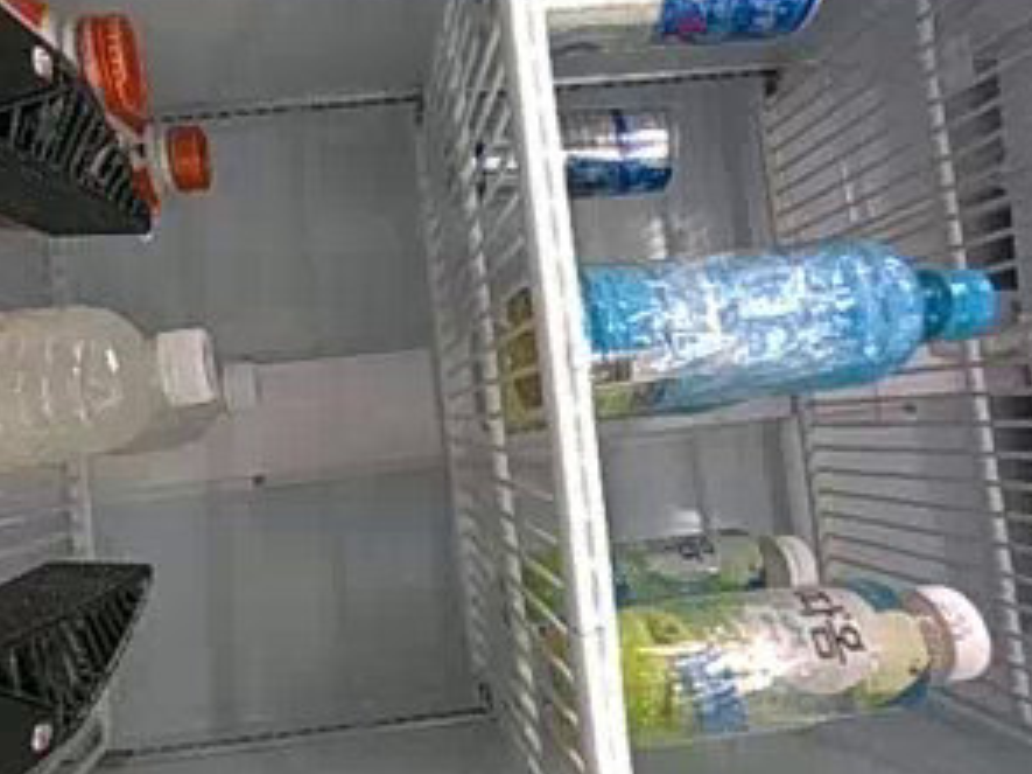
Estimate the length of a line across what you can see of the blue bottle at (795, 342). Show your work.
Real span ≈ 5.8 cm
Edges: (786, 255), (800, 391)
Span in pixels = √((800 − 786)² + (391 − 255)²) = 137 px
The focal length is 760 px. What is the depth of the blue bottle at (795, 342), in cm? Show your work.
Depth = focal length × real span ÷ span in pixels = 760 × 5.8 ÷ 137 = 32.2 cm
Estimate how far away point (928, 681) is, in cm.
30.7
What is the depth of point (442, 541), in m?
0.59
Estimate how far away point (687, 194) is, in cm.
60.3
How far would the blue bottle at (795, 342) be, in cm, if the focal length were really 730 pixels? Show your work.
Depth = focal length × real span ÷ span in pixels = 730 × 5.8 ÷ 137 = 30.9 cm
